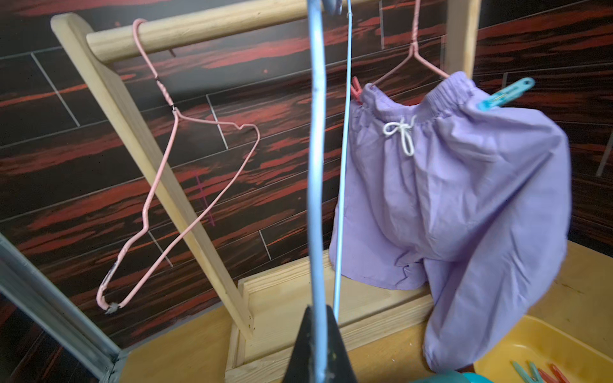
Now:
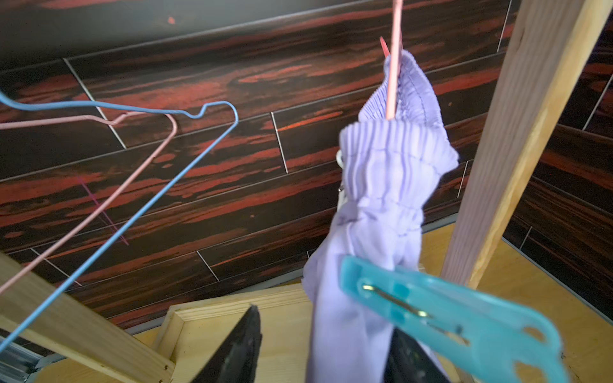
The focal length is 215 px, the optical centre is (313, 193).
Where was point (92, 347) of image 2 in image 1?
[218, 280]
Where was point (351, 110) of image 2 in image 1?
hidden
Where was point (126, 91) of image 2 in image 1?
[235, 111]
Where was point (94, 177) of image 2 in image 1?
[204, 170]
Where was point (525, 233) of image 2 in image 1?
hidden
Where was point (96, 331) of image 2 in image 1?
[218, 271]
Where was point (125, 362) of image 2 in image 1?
[231, 301]
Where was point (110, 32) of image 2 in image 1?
[234, 79]
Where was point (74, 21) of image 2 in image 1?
[218, 75]
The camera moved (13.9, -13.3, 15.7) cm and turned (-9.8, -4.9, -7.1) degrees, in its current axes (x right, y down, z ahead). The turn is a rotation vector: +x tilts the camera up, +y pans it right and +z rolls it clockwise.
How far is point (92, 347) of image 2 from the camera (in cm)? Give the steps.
Match in image 1: (218, 280)
Lens distortion: small, but non-square pixels can throw off triangulation
Depth ~ 28.9 cm
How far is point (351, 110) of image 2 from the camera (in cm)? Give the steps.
Match in image 1: hidden, so can't triangulate
Depth ~ 37.1 cm
